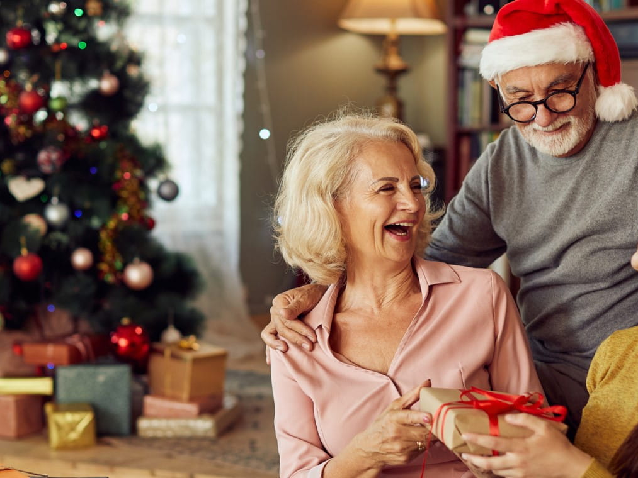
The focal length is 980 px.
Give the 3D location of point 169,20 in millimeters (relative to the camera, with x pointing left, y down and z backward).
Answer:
(763, -1115, -5028)

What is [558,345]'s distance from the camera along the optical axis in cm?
215

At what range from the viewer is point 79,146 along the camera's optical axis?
3624 mm

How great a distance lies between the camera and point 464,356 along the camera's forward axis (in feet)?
5.87

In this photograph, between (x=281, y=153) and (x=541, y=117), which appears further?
(x=281, y=153)

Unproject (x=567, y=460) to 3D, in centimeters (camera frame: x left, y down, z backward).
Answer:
(-36, 32, -141)

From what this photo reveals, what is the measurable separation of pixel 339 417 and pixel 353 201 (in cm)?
41

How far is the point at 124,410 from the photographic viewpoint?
3563 mm

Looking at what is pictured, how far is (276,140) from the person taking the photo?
218 inches

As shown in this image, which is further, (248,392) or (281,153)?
(281,153)

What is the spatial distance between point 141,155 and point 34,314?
2.41 feet

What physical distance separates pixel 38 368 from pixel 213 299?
1.73 m

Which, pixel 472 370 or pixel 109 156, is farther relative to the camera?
pixel 109 156

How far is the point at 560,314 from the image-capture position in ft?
7.03

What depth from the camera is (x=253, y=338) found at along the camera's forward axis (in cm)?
523

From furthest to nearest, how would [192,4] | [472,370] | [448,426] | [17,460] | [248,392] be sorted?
[192,4]
[248,392]
[17,460]
[472,370]
[448,426]

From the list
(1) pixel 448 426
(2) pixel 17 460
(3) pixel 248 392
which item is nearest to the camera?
(1) pixel 448 426

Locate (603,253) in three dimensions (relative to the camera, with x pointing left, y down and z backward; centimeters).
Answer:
(-61, 3, -208)

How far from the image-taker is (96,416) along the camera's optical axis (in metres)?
3.56

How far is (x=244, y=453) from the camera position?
3398mm

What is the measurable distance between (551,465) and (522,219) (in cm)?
89

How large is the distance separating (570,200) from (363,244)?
1.72ft

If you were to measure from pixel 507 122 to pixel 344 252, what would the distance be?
10.3 feet
